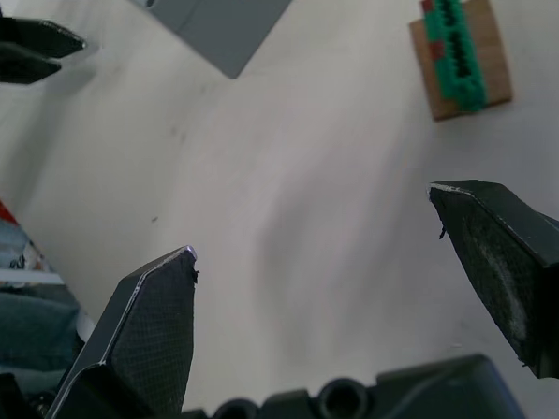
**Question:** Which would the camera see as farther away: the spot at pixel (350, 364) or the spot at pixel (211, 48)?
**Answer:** The spot at pixel (211, 48) sits farther back.

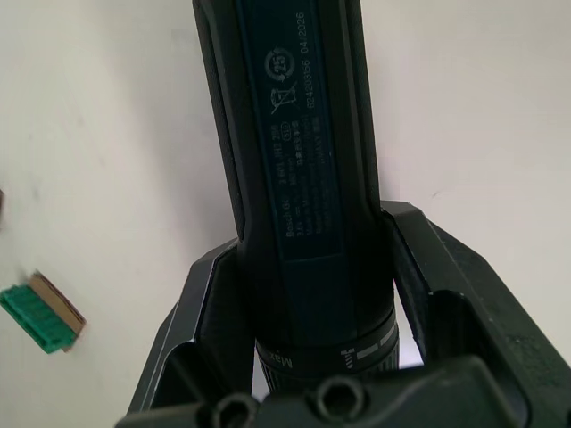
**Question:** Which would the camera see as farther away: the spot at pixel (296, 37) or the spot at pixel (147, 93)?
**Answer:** The spot at pixel (147, 93) sits farther back.

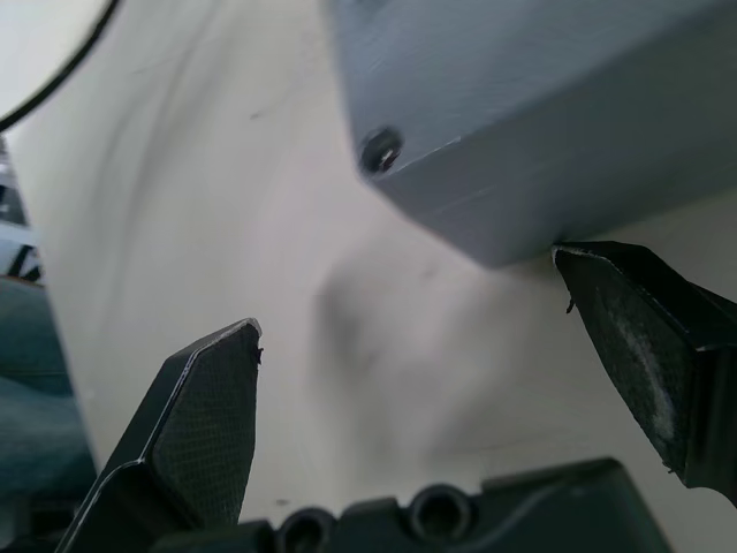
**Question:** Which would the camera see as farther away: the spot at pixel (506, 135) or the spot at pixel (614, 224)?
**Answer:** The spot at pixel (614, 224) sits farther back.

